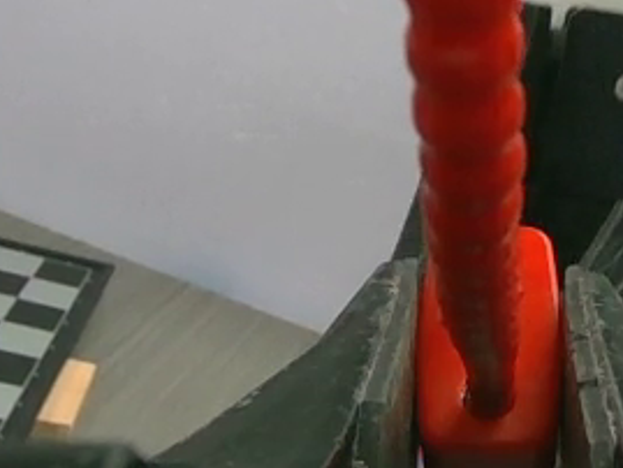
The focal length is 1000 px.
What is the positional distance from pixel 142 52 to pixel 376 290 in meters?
0.805

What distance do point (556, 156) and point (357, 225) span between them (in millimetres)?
627

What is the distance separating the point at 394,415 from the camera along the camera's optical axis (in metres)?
0.107

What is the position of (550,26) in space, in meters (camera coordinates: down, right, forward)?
(-0.056, 0.064, 0.261)

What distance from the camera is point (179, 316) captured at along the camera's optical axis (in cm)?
86.0

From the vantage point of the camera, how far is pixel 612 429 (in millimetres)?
85

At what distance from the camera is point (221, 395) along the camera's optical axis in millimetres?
766

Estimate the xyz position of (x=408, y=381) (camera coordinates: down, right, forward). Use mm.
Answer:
(17, 12, 121)

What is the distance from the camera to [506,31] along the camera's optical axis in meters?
0.068

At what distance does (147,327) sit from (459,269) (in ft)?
2.475

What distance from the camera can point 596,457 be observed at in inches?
3.41

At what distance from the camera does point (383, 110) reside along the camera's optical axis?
854mm

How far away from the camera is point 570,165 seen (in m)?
0.262

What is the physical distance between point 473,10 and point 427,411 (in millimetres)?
65

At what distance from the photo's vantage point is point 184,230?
94.2 cm

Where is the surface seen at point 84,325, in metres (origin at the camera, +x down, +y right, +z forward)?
(0.064, -0.158, 0.770)
